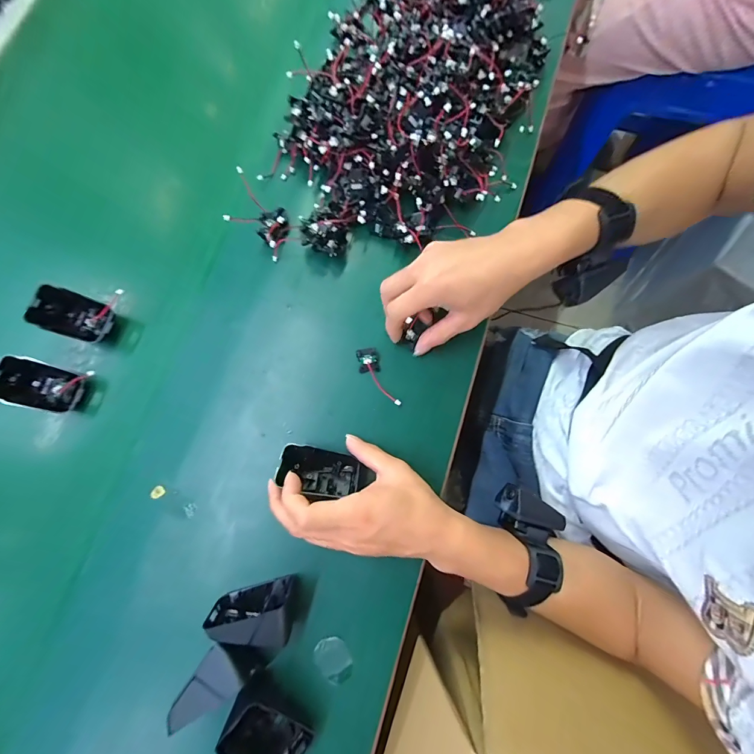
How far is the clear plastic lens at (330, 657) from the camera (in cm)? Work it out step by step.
Endpoints: (334, 636), (334, 684)
Real span ≈ 4.3 cm
Span in the image = 684 − 636 = 48 px
Focal length ≈ 340 px
Distance = focal length × real span ÷ span in the image = 340 × 4.3 ÷ 48 = 30.5 cm
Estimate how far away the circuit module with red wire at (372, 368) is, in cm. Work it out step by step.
Endpoints: (368, 348), (396, 406)
Real span ≈ 6.4 cm
Span in the image = √((396 − 368)² + (406 − 348)²) = 64 px
Distance = focal length × real span ÷ span in the image = 340 × 6.4 ÷ 64 = 34.0 cm
